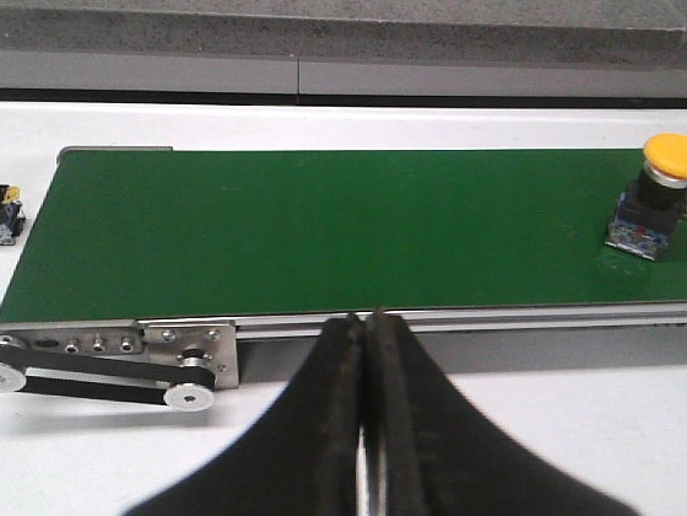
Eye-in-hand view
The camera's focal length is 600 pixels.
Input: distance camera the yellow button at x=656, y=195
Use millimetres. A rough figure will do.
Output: 355
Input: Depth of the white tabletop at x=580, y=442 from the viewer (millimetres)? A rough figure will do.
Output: 378
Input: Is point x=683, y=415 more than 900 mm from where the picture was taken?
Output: No
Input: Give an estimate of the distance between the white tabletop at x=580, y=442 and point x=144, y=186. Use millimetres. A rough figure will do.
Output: 326
